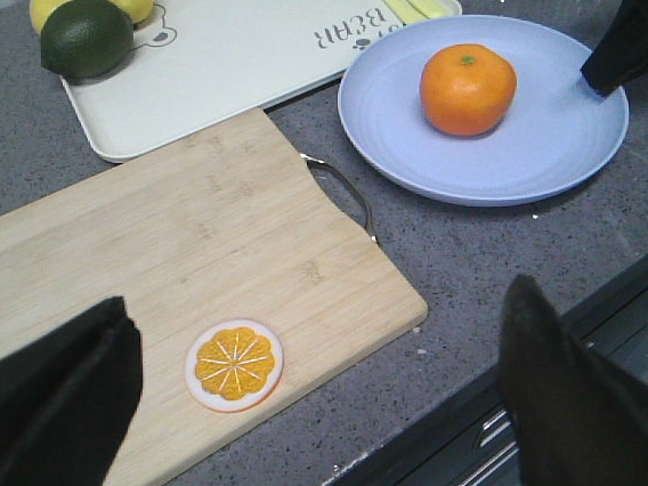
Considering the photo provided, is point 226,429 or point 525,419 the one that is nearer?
point 525,419

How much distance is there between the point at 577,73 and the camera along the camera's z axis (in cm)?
47.0

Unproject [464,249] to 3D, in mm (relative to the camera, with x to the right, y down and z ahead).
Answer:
(99, 4, 394)

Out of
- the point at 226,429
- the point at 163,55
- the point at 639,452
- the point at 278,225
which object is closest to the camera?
the point at 639,452

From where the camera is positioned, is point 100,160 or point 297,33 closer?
point 100,160

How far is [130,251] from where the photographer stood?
1.294 feet

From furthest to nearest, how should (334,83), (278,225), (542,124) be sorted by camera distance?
(334,83), (542,124), (278,225)

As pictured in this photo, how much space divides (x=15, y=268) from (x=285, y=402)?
215mm

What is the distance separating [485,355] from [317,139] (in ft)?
0.746

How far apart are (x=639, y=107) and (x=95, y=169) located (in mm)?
457

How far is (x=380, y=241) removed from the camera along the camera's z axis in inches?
15.88

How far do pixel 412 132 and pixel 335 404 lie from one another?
9.28 inches

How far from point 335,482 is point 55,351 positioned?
0.261 meters

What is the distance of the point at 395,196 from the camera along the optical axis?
1.404 feet

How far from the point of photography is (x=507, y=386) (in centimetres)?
10.4

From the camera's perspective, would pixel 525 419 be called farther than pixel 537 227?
No

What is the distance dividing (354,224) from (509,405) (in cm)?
29.5

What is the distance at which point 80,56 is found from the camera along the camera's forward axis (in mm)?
501

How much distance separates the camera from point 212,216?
40.8cm

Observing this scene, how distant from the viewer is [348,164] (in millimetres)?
452

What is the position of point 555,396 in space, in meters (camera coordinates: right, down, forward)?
(0.036, 0.024, 0.088)

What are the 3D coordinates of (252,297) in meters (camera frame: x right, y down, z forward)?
(-0.046, 0.035, 0.366)

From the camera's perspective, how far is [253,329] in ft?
1.141
